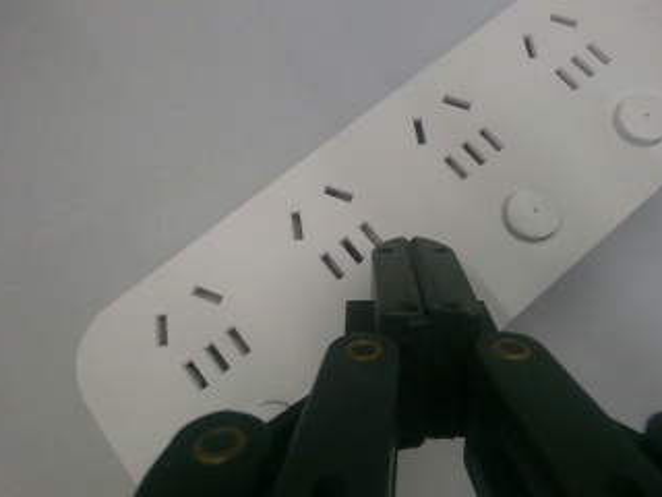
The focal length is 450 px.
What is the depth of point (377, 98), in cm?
15.9
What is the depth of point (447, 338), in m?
0.074
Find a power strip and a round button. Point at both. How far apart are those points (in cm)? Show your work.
Power strip: at (509, 154), depth ~ 12.0 cm
Round button: at (532, 210), depth ~ 11.4 cm
Offset in the image plane ~ 1.6 cm
Depth offset = 12.0 - 11.4 = 0.6 cm
Total distance = sqrt(offset in the image plane**2 + depth offset**2) = sqrt(1.6**2 + 0.6**2) = 1.7 cm
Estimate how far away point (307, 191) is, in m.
0.119
